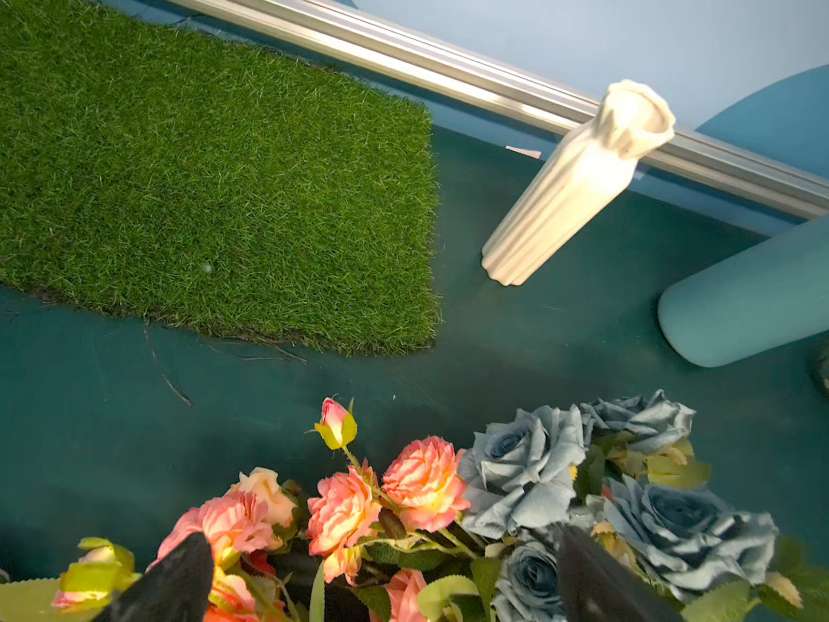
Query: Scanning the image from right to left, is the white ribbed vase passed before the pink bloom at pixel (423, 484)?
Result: yes
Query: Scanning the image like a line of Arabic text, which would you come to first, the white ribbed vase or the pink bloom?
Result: the white ribbed vase
